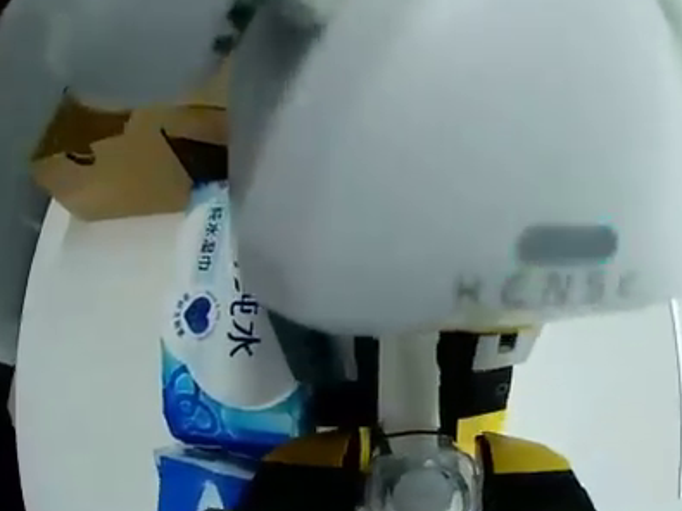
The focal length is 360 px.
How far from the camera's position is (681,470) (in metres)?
0.132

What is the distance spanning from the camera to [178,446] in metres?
0.193

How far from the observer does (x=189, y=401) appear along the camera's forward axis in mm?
150

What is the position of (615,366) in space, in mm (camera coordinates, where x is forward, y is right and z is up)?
(172, 168, -71)

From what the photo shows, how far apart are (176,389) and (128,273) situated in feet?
0.450

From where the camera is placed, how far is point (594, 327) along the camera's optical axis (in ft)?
0.605

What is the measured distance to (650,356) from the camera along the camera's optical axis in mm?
169

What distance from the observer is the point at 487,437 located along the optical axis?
98 millimetres

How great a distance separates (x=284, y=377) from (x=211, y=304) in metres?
0.046

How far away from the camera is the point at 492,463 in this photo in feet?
0.259

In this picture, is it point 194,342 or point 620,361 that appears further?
point 620,361

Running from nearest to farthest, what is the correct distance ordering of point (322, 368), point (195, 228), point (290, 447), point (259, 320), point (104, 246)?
point (290, 447), point (322, 368), point (259, 320), point (195, 228), point (104, 246)

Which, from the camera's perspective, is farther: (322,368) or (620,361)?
(620,361)

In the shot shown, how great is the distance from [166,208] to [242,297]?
0.145m

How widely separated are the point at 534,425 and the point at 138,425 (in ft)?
0.836

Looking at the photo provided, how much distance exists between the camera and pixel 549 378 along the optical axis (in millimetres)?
179

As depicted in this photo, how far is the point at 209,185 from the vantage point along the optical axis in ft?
0.630

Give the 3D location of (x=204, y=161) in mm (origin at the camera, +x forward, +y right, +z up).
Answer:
(193, -79, 52)

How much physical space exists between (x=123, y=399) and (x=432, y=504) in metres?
0.228

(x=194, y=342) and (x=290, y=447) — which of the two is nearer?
(x=290, y=447)

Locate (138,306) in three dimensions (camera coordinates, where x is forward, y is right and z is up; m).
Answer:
(0.236, -0.150, -0.035)

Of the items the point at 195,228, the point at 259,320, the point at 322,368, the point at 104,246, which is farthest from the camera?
the point at 104,246

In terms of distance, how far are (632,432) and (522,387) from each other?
0.290 feet
